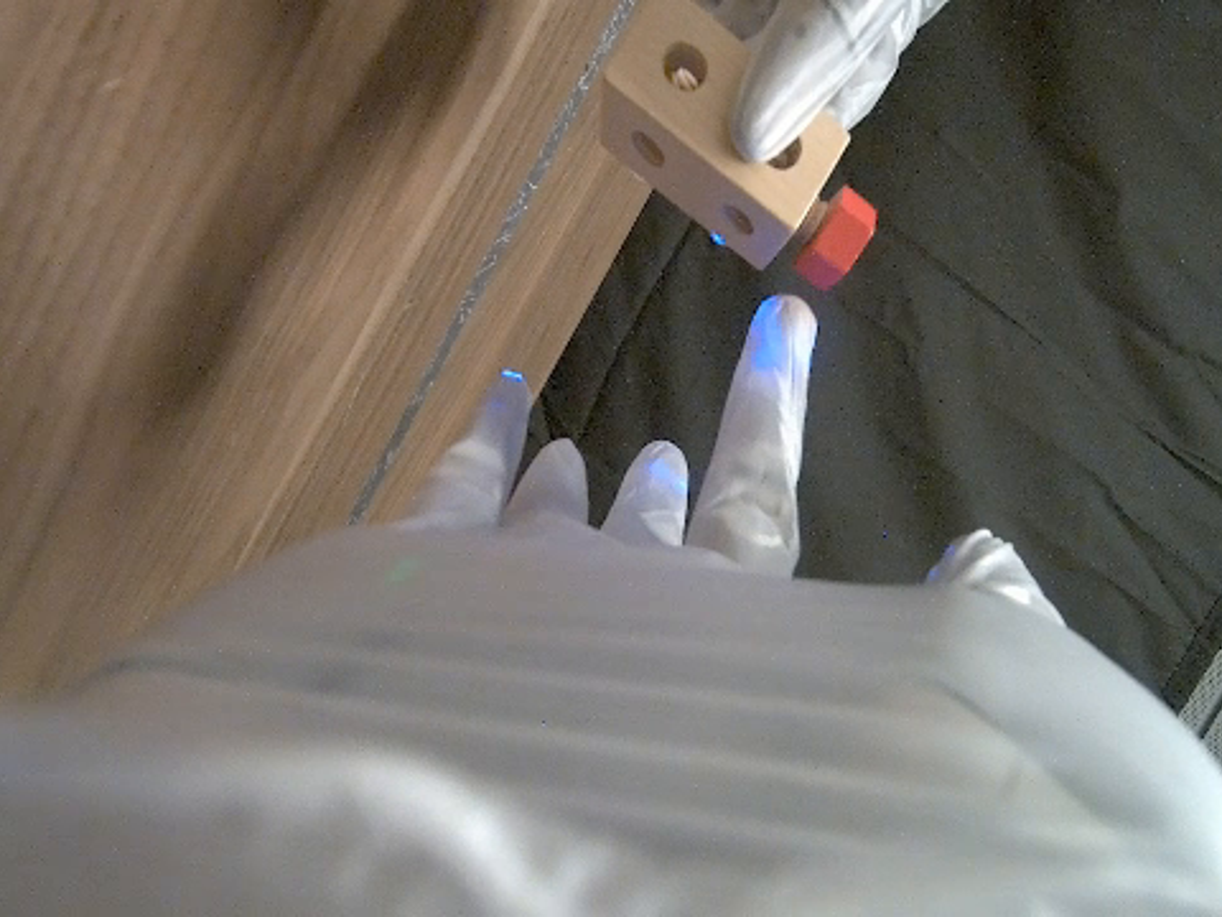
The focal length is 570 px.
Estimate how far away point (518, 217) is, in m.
0.373
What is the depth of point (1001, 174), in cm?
62.4
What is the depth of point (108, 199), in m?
0.156
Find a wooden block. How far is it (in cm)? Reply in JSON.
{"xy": [703, 133], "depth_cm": 15.4}
